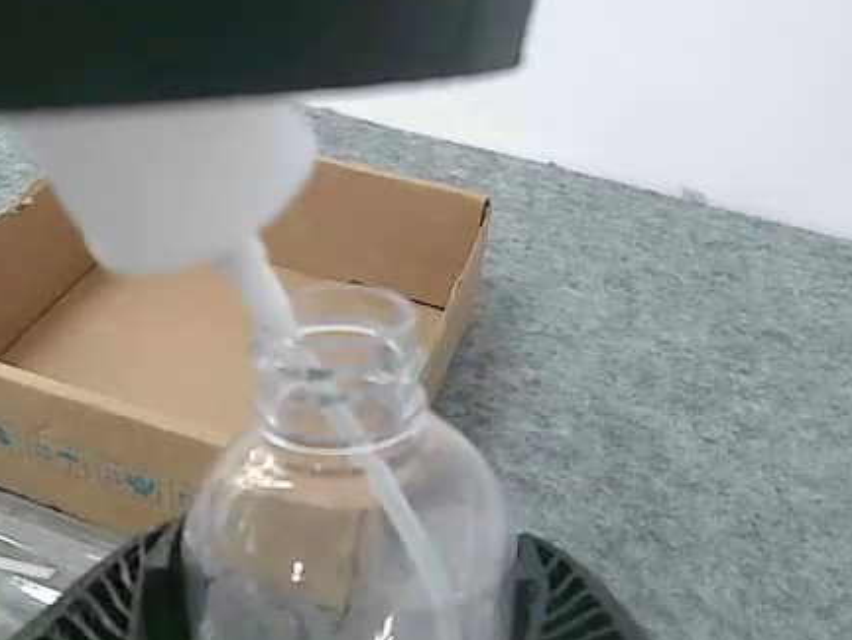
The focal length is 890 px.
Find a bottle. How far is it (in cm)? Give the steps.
Location: (351, 540)
Edges: (185, 562), (512, 562)
Span in the image = 512 - 185 = 327 px
Physical span: about 4.3 cm
Distance from the camera = focal length * physical span / span in the image = 890 * 4.3 / 327 = 11.7 cm
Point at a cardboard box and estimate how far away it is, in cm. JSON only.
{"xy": [54, 359], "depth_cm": 32.4}
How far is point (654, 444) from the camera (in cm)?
28.9
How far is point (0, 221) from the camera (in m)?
0.302
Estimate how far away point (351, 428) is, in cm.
10.6
